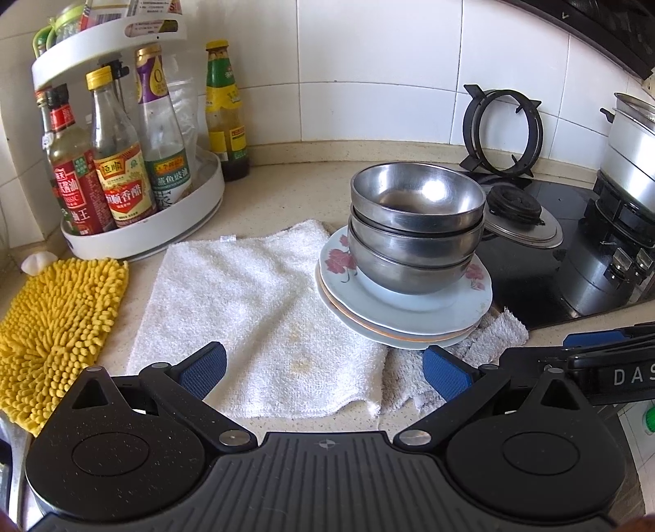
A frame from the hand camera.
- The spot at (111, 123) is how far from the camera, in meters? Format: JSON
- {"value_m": 0.246}
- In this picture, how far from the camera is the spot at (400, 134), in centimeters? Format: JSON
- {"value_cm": 57.4}
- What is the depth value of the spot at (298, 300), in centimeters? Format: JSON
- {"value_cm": 29.3}
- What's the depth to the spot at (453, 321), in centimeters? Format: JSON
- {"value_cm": 23.4}
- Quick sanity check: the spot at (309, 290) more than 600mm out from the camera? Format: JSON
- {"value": false}
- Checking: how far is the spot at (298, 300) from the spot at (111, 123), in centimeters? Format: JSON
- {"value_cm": 30.6}
